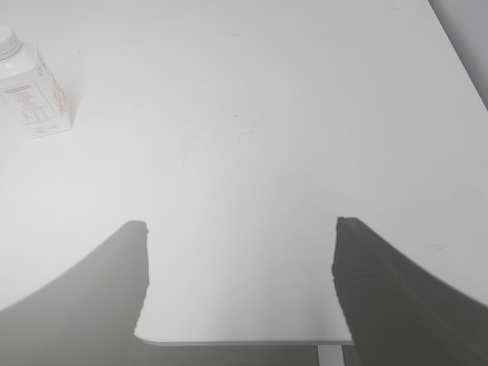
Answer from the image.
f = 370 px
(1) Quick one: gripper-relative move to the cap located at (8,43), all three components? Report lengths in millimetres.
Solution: 222 millimeters to the left; 33 millimeters up; 292 millimeters forward
